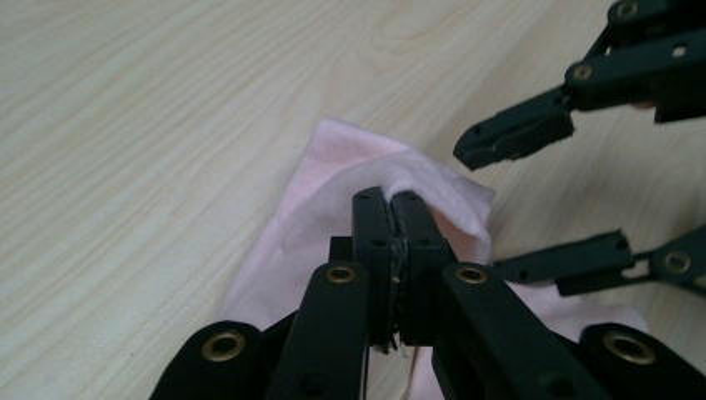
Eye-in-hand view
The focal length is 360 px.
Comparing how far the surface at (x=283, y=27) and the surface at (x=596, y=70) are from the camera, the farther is the surface at (x=283, y=27).
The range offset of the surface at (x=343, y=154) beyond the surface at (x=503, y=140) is 0.040 m.
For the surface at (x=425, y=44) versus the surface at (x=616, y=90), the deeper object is the surface at (x=425, y=44).
